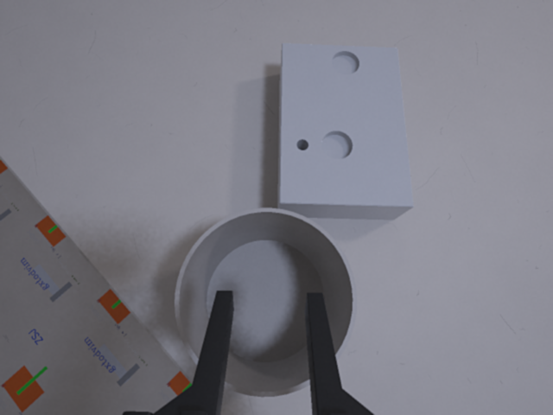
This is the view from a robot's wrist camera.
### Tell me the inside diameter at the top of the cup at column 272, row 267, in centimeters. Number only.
8.3

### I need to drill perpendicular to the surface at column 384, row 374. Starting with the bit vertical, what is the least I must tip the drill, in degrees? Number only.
0

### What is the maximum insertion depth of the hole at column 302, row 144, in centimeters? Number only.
1.4

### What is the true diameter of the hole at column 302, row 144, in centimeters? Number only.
0.8

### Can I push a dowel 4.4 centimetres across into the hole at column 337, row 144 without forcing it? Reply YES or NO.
NO

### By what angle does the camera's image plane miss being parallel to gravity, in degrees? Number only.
74

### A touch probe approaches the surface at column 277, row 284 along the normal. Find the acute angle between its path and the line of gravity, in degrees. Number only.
0

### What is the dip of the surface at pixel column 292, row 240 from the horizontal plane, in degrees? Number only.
87

